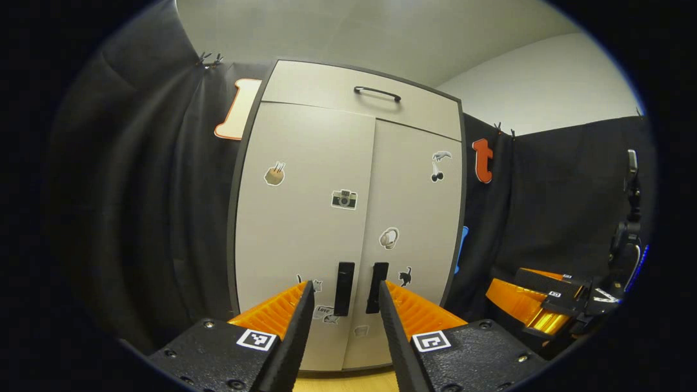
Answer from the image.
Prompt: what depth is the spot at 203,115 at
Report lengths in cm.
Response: Estimated at 19.6 centimetres.

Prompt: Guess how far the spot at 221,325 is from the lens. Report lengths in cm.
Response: Its depth is about 6.1 centimetres.

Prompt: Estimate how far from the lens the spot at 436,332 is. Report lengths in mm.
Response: Maybe 63 millimetres.

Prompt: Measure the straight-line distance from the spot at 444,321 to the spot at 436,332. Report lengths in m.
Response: Straight line: 0.021 metres.

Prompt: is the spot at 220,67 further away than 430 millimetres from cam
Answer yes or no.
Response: No

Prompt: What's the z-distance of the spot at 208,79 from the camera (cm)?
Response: Roughly 16.9 centimetres from the viewpoint.

